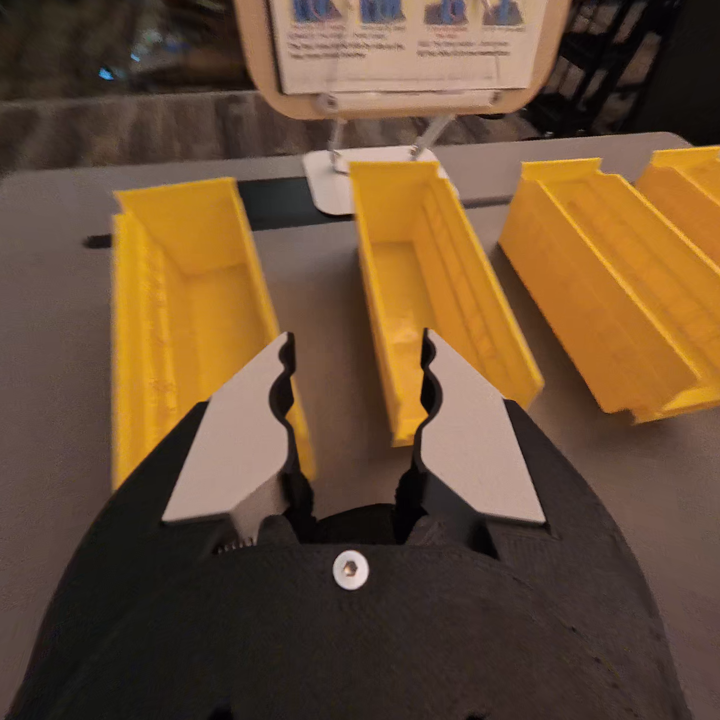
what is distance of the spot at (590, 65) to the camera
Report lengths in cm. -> 150.6 centimeters, roughly.
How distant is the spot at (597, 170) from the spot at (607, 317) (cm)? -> Looks like 22.1 centimeters.
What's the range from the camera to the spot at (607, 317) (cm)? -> I'd say 28.0 centimeters.
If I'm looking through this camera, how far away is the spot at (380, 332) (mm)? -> 245 millimeters.
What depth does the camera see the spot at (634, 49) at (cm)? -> About 166.6 centimeters.
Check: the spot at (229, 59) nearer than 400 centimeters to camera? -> Yes.
